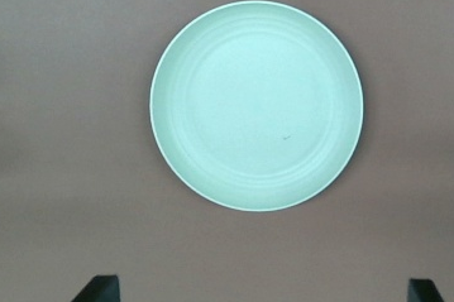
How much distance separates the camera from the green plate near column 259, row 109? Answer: That's 53.8 centimetres.
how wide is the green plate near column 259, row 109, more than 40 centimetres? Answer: No
